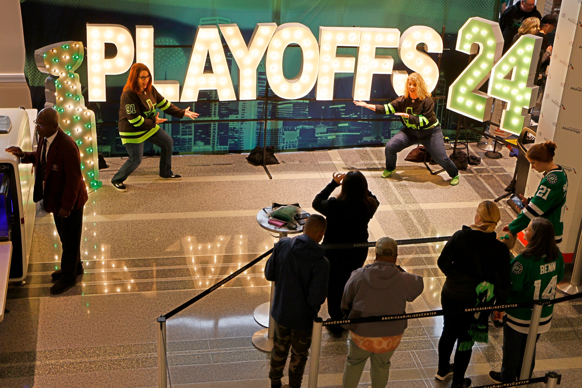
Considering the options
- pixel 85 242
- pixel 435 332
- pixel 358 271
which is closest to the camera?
pixel 358 271

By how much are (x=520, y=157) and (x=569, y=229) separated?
4.87 ft

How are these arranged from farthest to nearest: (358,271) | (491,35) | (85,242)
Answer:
(491,35), (85,242), (358,271)

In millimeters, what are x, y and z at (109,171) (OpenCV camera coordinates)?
(-2413, -295, 8195)

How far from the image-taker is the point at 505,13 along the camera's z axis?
9.02 m

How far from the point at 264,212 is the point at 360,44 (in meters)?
3.52

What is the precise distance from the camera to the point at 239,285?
5.88m

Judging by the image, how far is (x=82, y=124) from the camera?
7.14m

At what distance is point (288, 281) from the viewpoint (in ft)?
13.2

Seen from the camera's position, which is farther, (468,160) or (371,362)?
(468,160)

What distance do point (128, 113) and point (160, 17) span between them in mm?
1660

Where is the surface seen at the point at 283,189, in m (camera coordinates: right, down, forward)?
(-0.09, -0.06, 7.89)

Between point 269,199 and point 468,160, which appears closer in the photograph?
point 269,199

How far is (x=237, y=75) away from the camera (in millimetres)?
8797

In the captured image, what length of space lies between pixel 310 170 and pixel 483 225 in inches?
179

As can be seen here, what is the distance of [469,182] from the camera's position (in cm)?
842

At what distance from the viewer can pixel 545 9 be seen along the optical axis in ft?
32.8

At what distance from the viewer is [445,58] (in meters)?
9.43

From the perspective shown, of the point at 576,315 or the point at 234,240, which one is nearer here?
the point at 576,315

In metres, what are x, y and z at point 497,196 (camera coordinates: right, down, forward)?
(2.70, 0.03, 8.05)

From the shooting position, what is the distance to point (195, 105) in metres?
8.73

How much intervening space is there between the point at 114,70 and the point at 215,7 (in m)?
1.69

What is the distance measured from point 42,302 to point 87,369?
1116 millimetres
